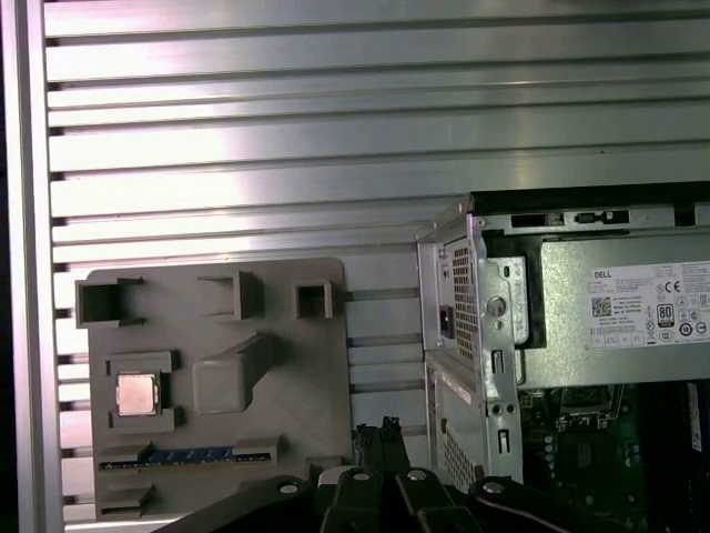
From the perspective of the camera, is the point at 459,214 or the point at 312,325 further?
the point at 312,325

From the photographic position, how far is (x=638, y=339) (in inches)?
8.94

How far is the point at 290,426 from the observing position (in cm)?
37.2

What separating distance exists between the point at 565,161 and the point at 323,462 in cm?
33.8

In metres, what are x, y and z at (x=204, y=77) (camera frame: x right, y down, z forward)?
(-0.134, -0.173, 0.387)

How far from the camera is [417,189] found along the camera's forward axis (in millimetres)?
388

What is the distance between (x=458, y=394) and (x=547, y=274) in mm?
88

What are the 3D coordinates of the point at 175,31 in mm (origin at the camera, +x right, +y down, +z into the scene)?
(-161, -215, 389)

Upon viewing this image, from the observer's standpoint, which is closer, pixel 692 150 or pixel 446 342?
pixel 446 342

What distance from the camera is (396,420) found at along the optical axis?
372 mm

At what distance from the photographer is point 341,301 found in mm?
378

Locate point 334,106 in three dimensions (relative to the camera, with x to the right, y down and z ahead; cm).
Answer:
(-1.9, -14.7, 38.9)

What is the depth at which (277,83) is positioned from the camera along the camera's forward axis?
1.275ft

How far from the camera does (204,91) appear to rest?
0.39 meters

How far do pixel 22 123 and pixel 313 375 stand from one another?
0.34 metres

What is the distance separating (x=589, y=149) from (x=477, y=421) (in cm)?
29.3

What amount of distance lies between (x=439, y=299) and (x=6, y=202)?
0.42 metres

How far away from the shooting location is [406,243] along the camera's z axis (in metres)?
0.39

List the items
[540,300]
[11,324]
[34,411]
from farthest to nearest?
[11,324] → [34,411] → [540,300]

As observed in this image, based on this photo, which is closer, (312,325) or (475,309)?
(475,309)

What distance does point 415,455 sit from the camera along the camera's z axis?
1.242 ft

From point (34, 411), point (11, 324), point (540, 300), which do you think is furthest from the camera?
point (11, 324)

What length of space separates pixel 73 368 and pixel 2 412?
0.279 ft
